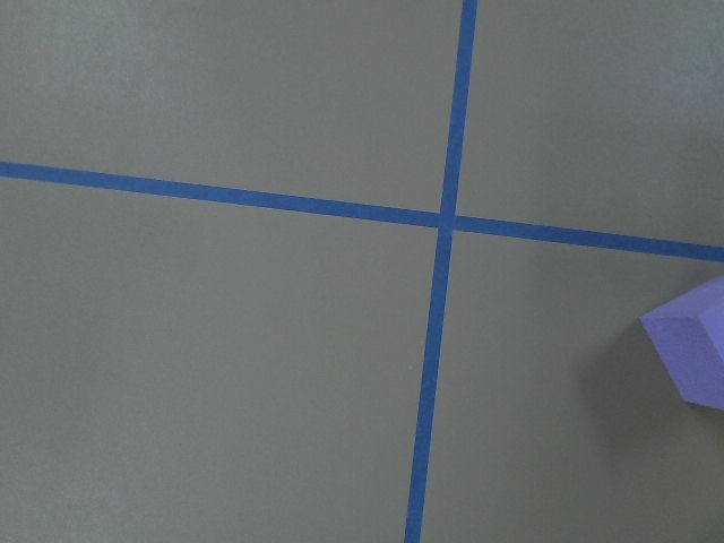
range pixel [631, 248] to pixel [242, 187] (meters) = 0.26
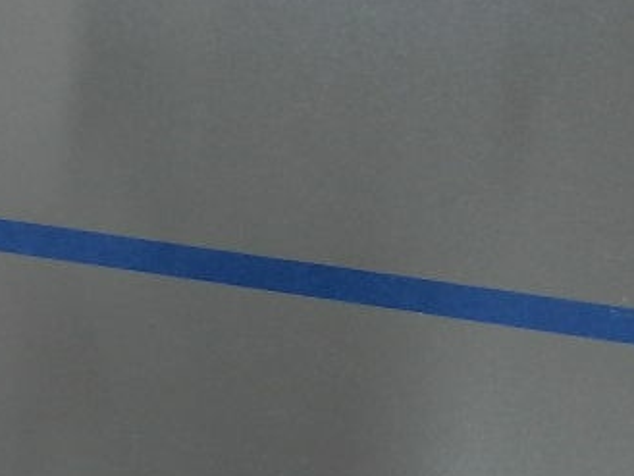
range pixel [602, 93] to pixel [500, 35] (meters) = 0.03
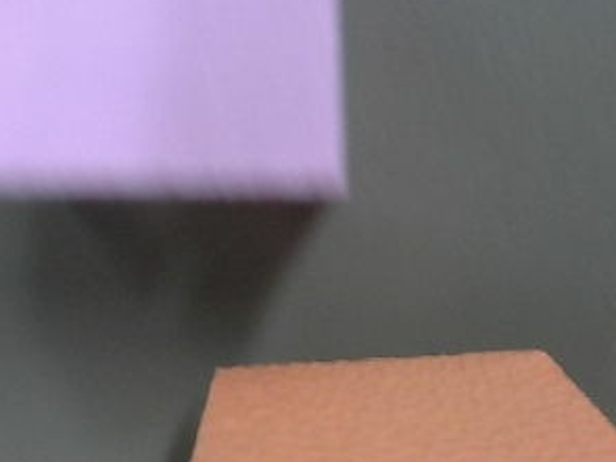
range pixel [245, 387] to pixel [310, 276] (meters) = 0.04
